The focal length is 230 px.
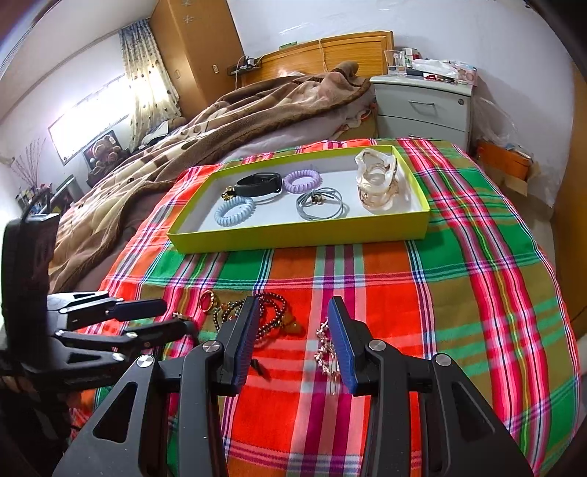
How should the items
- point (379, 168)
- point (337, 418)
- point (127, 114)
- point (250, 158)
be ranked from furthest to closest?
point (127, 114), point (250, 158), point (379, 168), point (337, 418)

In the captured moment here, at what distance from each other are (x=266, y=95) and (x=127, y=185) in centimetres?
94.8

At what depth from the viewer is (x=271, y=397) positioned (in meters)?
0.13

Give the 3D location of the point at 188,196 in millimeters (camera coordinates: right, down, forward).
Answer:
(-183, -88, 362)

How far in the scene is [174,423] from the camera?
11.5 cm

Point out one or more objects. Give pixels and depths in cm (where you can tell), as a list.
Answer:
- brown blanket (220, 121): 95.1 cm
- plaid cloth (477, 275): 14.4 cm
- yellow-green tray (301, 235): 20.3 cm
- grey nightstand (426, 106): 59.3 cm
- bracelet (268, 316)
- rhinestone clip (328, 349)

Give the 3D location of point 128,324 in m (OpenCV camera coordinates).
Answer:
(-0.186, 0.089, 0.196)

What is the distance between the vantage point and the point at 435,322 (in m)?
0.13

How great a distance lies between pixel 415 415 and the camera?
95mm

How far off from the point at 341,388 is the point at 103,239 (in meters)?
0.72

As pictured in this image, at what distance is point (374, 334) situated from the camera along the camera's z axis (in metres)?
0.14

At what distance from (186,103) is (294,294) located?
249.7cm

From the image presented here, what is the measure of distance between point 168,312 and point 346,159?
28.9cm

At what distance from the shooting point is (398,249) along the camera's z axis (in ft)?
0.61

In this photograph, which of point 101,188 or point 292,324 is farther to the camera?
point 101,188

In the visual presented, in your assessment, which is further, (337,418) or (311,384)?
(311,384)

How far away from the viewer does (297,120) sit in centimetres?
60.1

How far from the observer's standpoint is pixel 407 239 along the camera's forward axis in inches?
7.43
